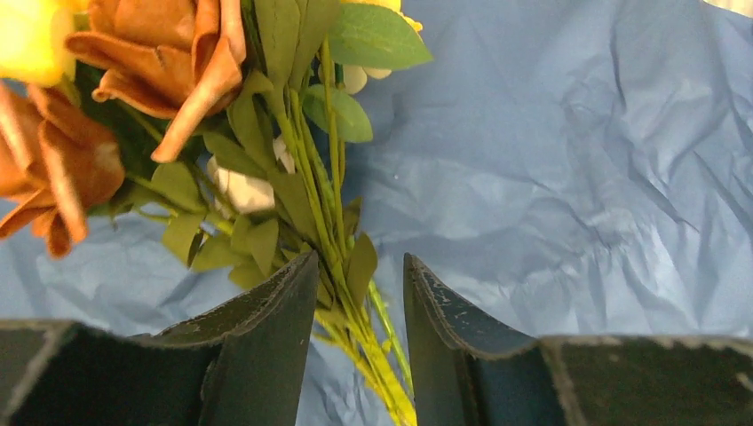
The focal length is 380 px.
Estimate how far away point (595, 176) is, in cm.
21.2
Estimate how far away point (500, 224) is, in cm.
20.5
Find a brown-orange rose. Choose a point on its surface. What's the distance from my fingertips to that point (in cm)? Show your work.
Where the fingertips would meet: pixel (359, 260), depth ≈ 14.9 cm
Brown-orange rose: pixel (64, 173), depth ≈ 10.9 cm
Ahead = object depth - fingertip depth = 10.9 - 14.9 = -4.0 cm
Right of the fingertips ≈ -8.3 cm
Down from the fingertips ≈ -2.9 cm
Straight-line distance = sqrt(ahead^2 + right^2 + down^2) = sqrt((-4.0)^2 + (-8.3)^2 + (-2.9)^2) = 9.7 cm
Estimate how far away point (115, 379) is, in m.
0.039
